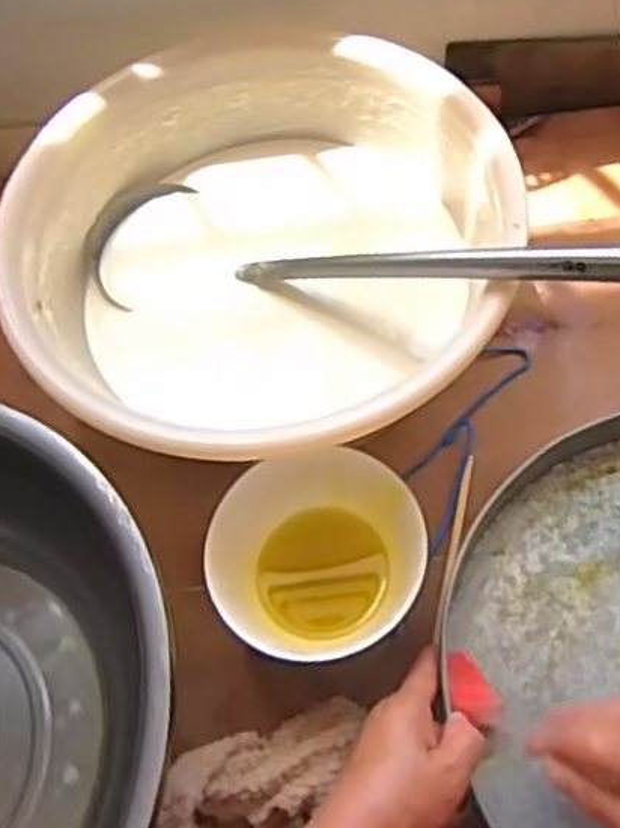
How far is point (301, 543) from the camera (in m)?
0.515
